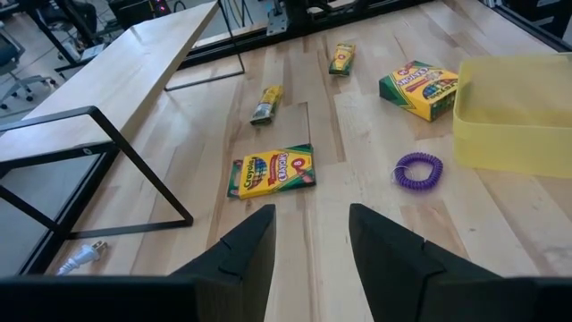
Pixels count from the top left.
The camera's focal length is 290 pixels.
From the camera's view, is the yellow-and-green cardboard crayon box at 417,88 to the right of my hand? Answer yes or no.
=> Yes
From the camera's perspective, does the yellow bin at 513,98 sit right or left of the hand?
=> Right
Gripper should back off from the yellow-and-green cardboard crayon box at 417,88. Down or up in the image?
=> Down
